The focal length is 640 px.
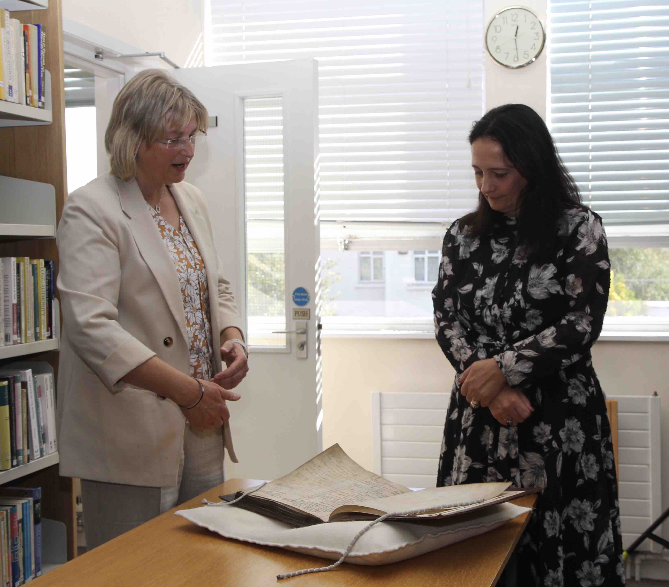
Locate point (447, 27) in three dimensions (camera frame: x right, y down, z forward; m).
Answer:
(0.53, -1.25, 3.00)

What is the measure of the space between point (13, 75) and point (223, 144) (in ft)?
4.19

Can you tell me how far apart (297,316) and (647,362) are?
1.57 m

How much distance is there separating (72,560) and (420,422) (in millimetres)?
2163

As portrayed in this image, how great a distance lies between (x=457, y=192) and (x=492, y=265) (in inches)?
61.1

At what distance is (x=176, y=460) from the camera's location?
4.39 ft

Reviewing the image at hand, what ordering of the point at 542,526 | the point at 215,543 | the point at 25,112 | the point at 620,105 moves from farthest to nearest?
the point at 620,105 > the point at 25,112 > the point at 542,526 > the point at 215,543

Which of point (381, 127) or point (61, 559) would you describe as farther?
point (381, 127)

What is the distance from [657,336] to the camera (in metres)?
2.84

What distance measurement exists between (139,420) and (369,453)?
1.91m

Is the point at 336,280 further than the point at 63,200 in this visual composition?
Yes

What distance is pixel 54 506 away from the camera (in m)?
1.83

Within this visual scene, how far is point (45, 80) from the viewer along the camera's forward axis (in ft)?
5.64

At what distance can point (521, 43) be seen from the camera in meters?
2.86

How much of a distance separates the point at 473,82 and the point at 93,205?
218cm

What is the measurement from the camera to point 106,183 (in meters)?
1.40

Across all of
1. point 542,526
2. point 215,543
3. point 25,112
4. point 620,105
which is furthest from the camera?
point 620,105

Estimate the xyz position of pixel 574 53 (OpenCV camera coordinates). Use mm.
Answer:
(1095, -1095, 2908)

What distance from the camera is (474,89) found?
9.82ft

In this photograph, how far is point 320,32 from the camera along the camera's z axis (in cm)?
314

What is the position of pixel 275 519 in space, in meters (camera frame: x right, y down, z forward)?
(-0.09, 0.36, 1.02)

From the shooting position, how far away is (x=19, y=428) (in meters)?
1.61
